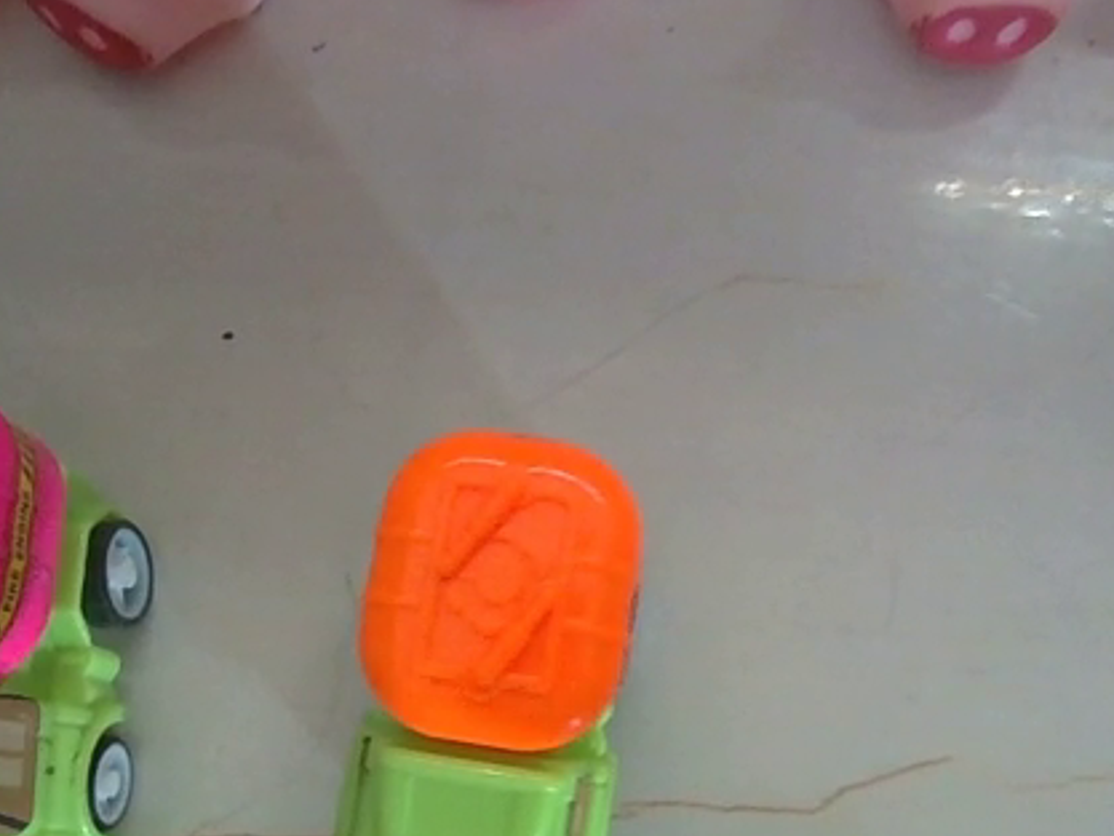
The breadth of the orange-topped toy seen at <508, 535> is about 2.4 cm.
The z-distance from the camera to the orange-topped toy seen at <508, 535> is 9.5 cm.
